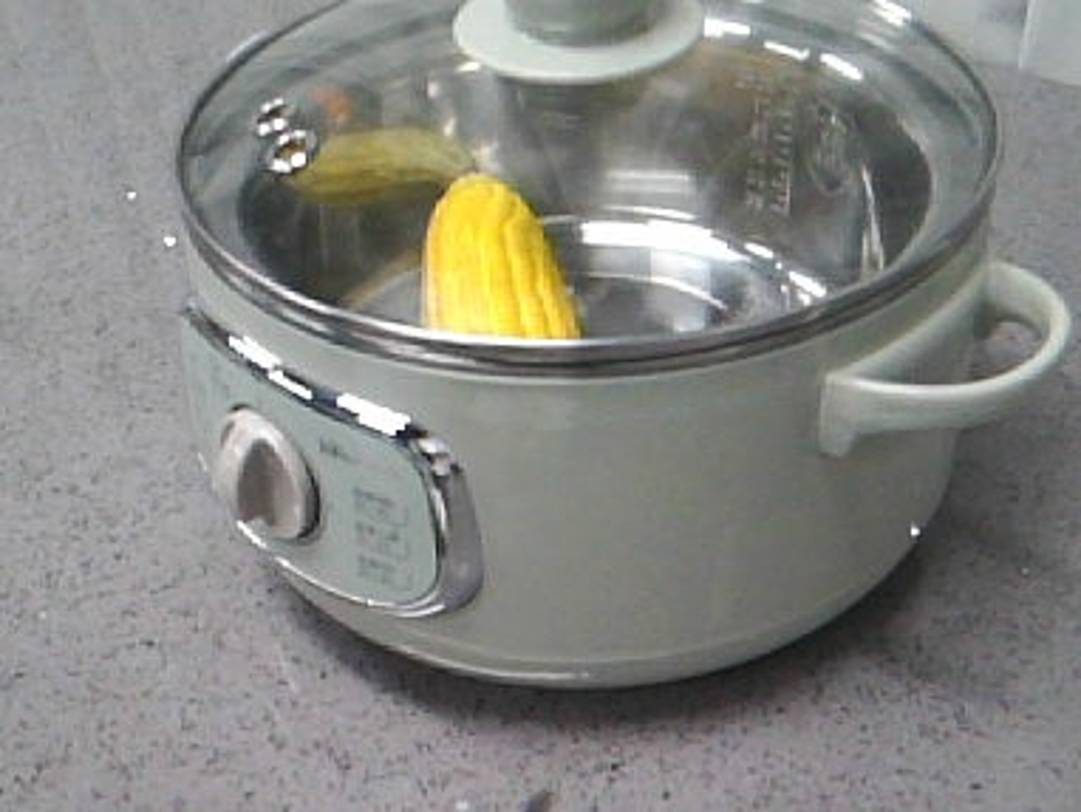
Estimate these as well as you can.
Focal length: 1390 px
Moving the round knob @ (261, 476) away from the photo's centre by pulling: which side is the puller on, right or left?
Left
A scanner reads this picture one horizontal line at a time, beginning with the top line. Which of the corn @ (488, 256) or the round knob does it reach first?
The corn
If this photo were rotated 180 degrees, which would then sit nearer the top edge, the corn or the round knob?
The round knob
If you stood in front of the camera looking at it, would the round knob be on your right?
Yes
